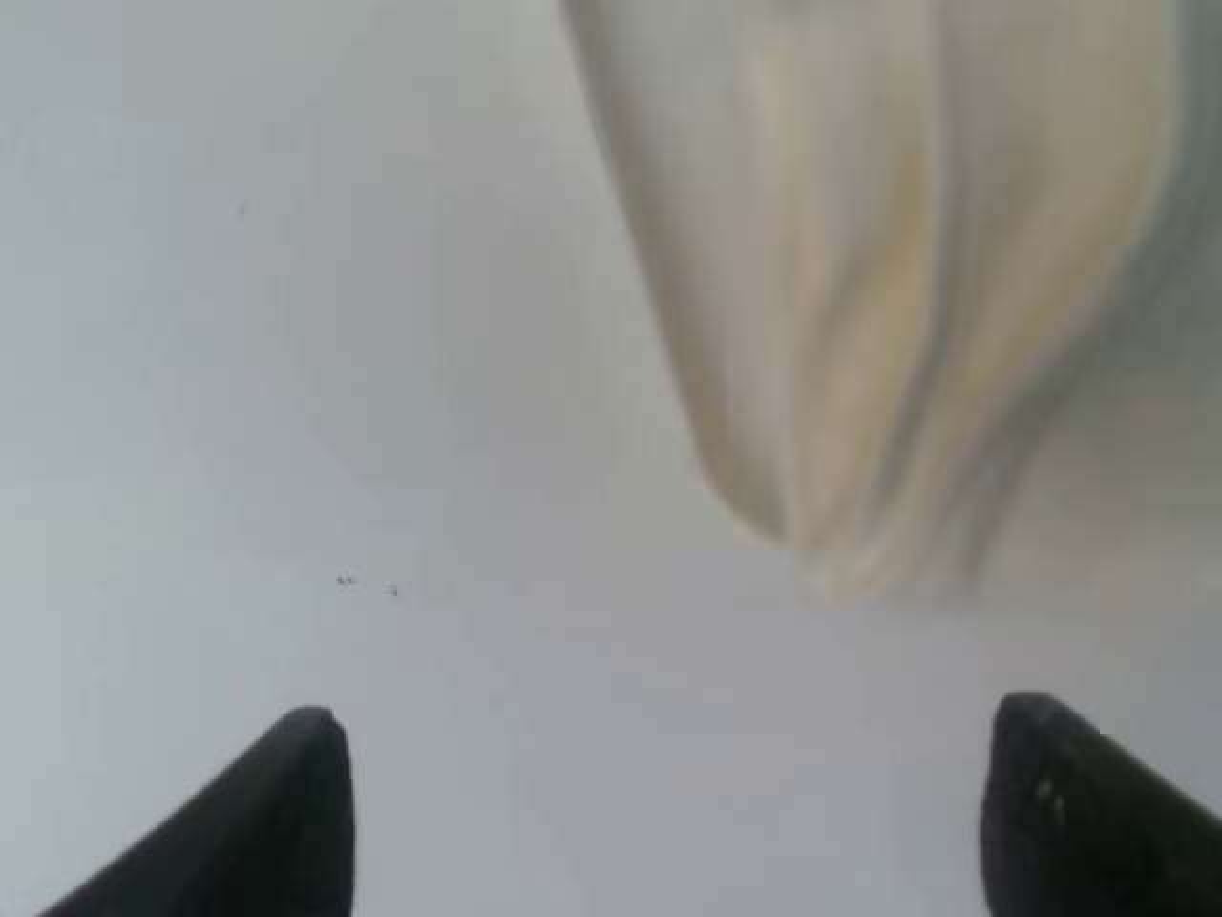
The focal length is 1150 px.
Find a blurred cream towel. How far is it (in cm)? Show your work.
Pixel: (898, 287)
Edges: (764, 298), (1129, 298)
Size in pixels = 1129 − 764 = 365 px
Actual size ≈ 7.1 cm
Distance = focal length × actual size ÷ size in pixels = 1150 × 7.1 ÷ 365 = 22.4 cm
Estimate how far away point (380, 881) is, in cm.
21.8
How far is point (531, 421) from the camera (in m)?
0.209
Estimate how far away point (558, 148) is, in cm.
19.8
